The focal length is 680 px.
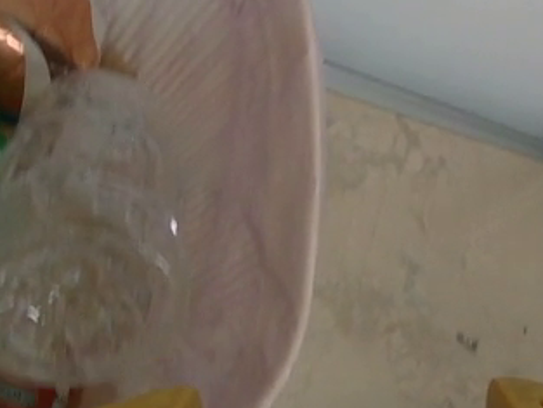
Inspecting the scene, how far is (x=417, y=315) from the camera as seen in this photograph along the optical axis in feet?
2.110

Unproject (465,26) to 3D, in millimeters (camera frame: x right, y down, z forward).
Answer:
(233, -212, 784)

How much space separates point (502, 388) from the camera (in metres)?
0.085

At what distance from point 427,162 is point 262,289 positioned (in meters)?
0.597

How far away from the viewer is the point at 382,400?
0.575 metres

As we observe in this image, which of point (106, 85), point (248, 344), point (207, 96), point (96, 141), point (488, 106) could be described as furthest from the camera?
point (488, 106)

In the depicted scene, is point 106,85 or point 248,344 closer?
point 248,344

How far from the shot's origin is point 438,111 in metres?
0.842

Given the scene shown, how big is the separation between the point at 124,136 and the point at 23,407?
0.288 ft

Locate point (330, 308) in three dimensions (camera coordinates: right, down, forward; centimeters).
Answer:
(5.2, 8.9, 59.0)

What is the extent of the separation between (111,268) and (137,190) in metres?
0.024

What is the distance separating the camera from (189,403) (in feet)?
0.295

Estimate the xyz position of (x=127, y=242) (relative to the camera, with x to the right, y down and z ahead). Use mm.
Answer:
(-38, 10, 184)

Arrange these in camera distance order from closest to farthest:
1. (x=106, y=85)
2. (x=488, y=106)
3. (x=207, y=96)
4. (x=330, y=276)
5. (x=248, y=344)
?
(x=248, y=344), (x=106, y=85), (x=207, y=96), (x=330, y=276), (x=488, y=106)

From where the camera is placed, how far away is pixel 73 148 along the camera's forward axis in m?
0.200

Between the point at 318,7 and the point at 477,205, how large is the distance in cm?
29.5

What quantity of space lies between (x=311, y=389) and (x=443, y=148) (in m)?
0.374

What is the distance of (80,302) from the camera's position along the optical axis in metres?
0.190

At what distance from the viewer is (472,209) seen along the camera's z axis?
77.1 centimetres

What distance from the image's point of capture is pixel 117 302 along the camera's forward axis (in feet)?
0.629

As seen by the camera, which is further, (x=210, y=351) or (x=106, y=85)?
(x=106, y=85)

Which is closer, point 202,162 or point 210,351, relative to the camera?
point 210,351

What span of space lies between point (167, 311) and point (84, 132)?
0.197ft
